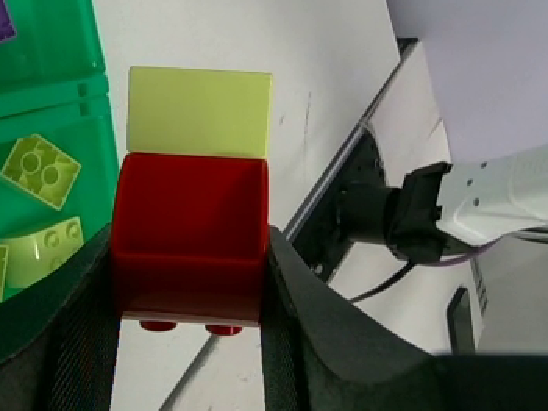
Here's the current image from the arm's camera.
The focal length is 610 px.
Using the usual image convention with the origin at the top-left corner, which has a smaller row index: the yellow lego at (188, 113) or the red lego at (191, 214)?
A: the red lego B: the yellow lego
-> B: the yellow lego
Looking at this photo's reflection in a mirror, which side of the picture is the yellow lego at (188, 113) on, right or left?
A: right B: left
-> A: right
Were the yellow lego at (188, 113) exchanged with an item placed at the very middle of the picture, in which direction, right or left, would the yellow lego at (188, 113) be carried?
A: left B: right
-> B: right
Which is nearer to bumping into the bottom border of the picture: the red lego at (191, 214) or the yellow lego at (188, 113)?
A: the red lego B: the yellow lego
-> A: the red lego
